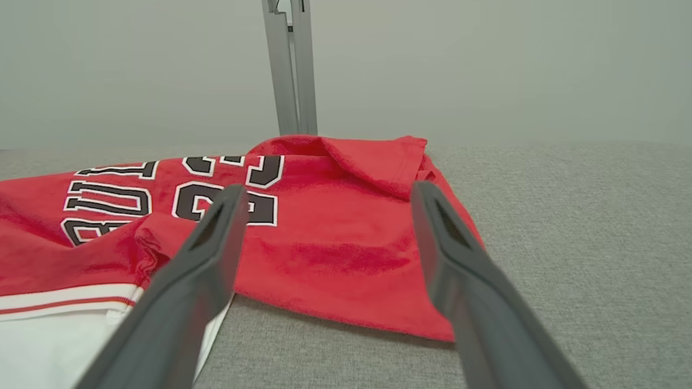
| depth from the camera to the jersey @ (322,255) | 27.5cm |
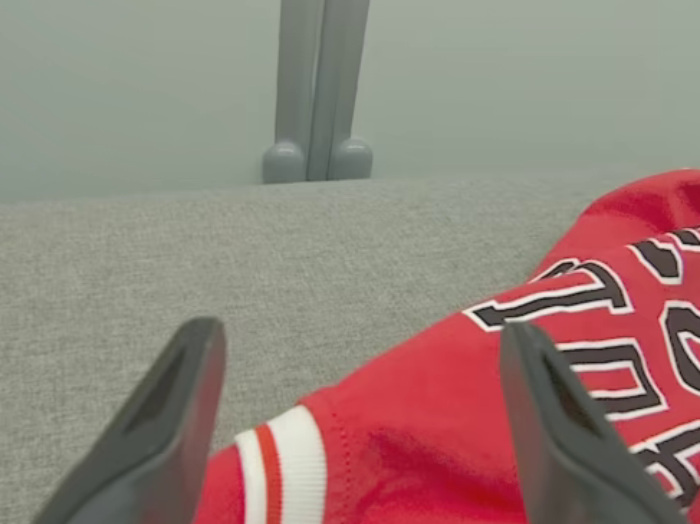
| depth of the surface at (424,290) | 28.4cm |
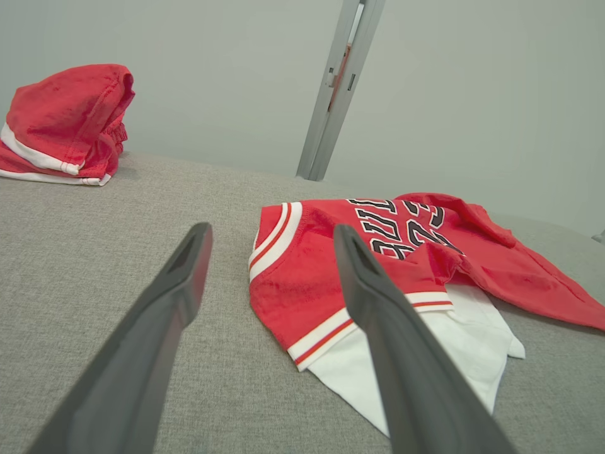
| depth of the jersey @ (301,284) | 23.7cm |
